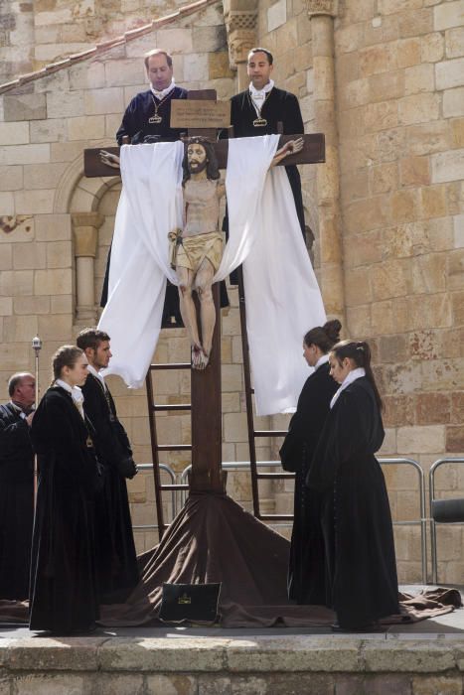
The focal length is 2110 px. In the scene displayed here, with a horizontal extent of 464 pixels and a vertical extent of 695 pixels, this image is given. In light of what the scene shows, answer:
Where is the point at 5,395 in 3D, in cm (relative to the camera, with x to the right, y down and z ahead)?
(-233, 50, 2175)

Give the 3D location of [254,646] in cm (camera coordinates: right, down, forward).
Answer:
(11, 148, 1046)

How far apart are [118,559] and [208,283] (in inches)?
71.8

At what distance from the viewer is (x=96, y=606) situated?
1187 cm

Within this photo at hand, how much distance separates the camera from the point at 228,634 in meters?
11.3

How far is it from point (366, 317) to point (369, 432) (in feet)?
26.4

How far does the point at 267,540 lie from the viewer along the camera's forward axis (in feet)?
43.0

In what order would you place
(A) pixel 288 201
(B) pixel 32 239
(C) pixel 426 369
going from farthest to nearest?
(B) pixel 32 239, (C) pixel 426 369, (A) pixel 288 201

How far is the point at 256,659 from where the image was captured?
10394 millimetres

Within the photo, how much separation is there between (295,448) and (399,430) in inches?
259

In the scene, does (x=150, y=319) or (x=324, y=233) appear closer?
(x=150, y=319)

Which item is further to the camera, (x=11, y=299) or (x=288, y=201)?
(x=11, y=299)

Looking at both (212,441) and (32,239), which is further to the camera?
(32,239)

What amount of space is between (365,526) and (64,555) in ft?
5.51

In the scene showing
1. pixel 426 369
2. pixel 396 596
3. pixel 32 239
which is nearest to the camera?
pixel 396 596

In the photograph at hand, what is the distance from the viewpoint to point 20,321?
72.2 ft

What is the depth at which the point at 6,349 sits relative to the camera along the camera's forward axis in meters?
21.9

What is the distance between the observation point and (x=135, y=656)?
10.5 meters

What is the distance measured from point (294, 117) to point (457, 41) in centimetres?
541

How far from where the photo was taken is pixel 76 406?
39.1 feet

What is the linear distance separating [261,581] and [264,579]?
0.17 ft

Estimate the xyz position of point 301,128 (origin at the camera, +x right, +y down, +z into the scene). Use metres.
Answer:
(0.46, -1.44, 13.92)

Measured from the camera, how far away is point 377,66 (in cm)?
1946
